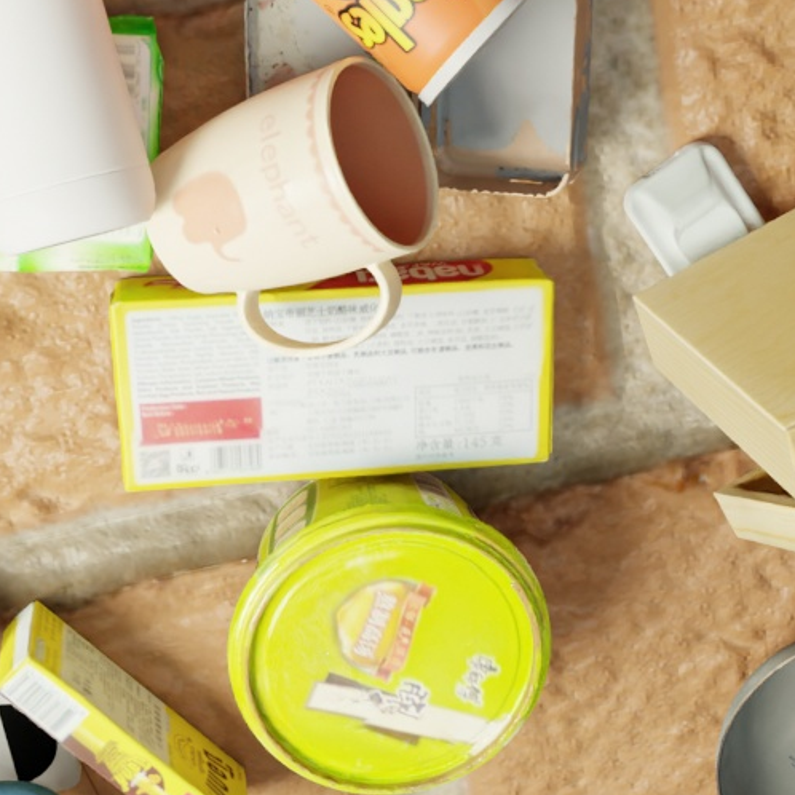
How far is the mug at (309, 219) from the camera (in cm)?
60.5
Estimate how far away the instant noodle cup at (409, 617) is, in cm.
69.2
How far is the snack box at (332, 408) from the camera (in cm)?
67.9
